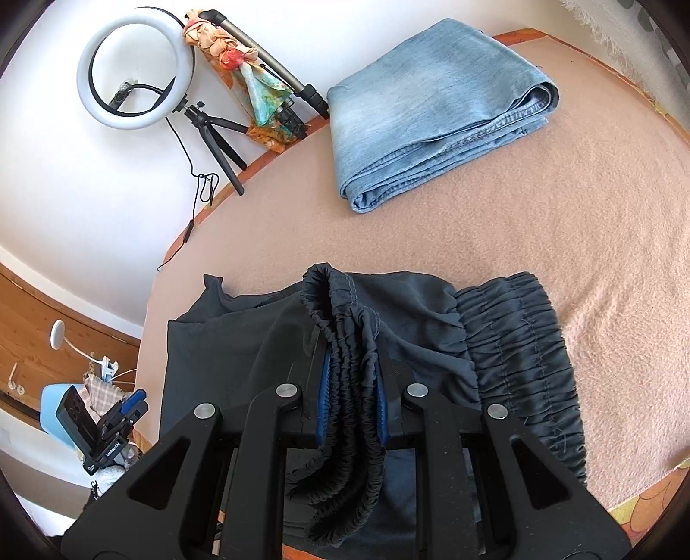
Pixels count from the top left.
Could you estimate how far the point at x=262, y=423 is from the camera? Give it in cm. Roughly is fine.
About 6cm.
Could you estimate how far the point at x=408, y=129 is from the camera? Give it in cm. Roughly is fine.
About 23cm.
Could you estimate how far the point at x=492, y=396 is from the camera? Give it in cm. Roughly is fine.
About 10cm.
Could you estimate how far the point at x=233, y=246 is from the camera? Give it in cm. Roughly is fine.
About 40cm.
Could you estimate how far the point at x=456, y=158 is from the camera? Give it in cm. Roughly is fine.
About 20cm.
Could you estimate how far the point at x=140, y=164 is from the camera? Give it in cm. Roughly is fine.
About 47cm.
